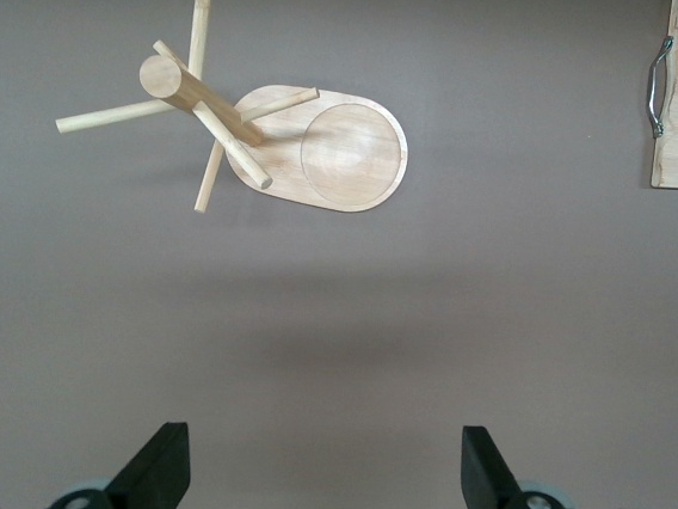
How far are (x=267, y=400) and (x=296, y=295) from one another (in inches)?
5.70

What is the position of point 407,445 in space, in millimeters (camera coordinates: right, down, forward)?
(92, 254, 610)

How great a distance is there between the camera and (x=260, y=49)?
21.33 inches

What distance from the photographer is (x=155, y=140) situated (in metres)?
0.56

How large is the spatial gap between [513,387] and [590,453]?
0.15 metres

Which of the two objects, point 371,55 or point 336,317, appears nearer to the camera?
point 371,55

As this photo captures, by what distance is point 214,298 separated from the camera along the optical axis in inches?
22.98

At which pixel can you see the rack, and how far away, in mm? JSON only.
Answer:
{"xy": [350, 148], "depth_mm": 551}

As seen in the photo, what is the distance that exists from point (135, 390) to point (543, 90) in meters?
0.63

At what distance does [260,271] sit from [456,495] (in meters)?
0.40

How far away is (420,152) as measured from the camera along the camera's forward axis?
0.56 metres

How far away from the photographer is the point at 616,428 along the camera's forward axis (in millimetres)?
607

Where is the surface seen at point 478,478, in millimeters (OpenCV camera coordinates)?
(39, 62, 126)

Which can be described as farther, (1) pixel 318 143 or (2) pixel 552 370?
(2) pixel 552 370

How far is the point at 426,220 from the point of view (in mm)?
569

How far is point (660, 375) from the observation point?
596 mm

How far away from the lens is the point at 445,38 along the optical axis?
53.9cm
